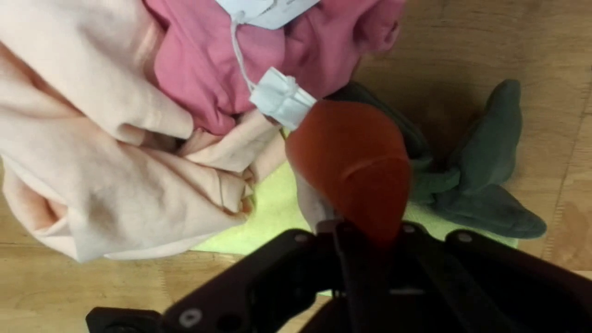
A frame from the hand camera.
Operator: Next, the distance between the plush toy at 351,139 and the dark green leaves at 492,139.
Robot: about 12.5 cm
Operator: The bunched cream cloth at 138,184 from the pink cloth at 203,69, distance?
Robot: about 6.3 cm
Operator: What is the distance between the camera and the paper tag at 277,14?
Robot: about 17.7 cm
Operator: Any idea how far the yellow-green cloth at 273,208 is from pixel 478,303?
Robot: about 17.7 cm
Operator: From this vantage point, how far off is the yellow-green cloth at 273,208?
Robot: about 24.8 cm
